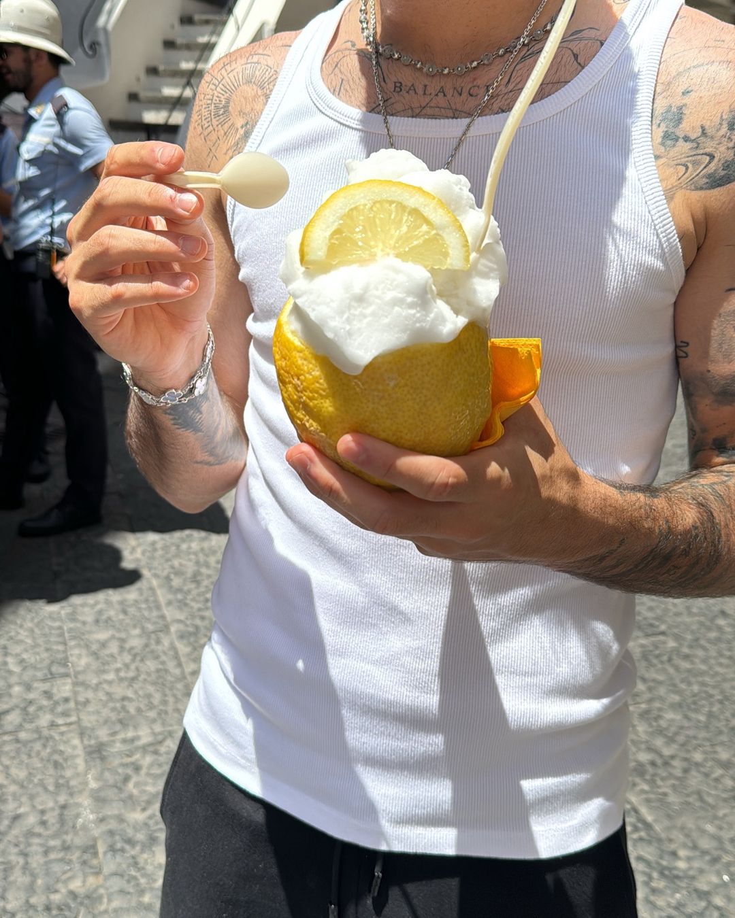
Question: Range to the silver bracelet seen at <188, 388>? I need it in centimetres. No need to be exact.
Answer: 97

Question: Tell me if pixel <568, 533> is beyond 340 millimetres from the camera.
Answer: yep

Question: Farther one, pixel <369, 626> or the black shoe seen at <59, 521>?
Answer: black shoe seen at <59, 521>

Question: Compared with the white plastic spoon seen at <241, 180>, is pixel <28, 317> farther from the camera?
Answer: yep

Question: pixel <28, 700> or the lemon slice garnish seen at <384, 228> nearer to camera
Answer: lemon slice garnish seen at <384, 228>

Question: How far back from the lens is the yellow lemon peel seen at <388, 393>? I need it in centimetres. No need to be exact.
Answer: 72

